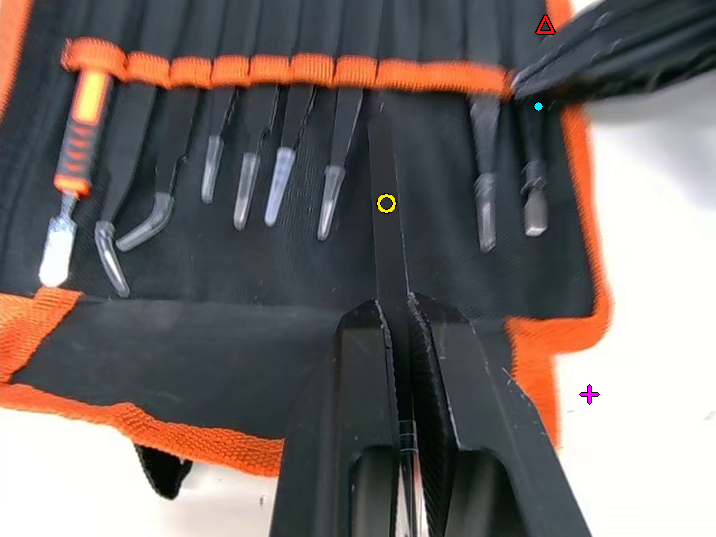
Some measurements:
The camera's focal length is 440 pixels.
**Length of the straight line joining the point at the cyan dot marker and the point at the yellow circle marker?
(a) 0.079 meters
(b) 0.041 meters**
a

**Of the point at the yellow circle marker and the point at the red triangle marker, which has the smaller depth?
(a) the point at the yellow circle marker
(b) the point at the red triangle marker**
a

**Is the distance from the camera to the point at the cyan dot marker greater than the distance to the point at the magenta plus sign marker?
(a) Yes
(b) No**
a

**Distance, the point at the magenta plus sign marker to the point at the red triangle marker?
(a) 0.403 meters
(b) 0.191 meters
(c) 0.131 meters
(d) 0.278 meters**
c

